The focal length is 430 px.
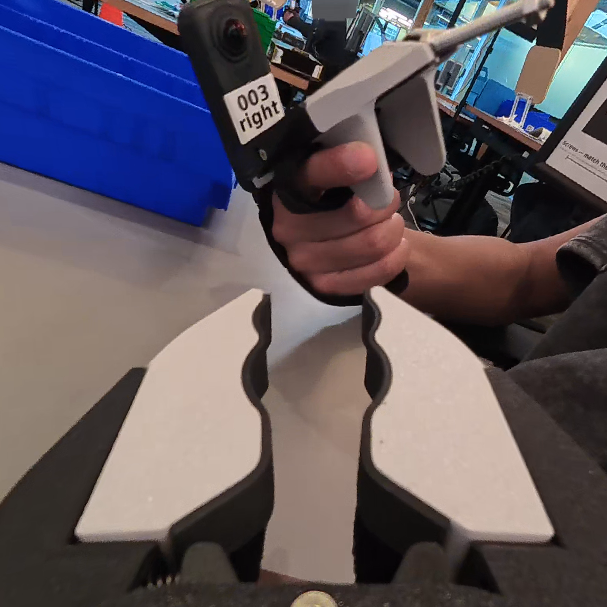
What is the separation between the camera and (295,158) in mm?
211

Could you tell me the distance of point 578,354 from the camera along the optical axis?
0.935 ft

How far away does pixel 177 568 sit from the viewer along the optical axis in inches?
2.49

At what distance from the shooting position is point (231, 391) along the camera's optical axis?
0.087 meters

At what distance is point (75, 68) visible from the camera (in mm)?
323

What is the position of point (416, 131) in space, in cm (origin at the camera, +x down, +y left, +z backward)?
(-8.5, -5.7, -21.6)

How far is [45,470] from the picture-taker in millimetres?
71

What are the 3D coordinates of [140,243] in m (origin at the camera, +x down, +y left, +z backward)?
(-0.047, 0.130, -0.349)

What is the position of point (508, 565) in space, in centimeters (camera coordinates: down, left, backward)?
(3.6, -2.8, -5.5)

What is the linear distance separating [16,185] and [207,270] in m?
0.163

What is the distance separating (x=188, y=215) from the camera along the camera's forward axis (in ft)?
1.297

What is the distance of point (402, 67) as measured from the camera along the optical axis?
0.164m

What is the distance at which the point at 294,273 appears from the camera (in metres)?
0.272
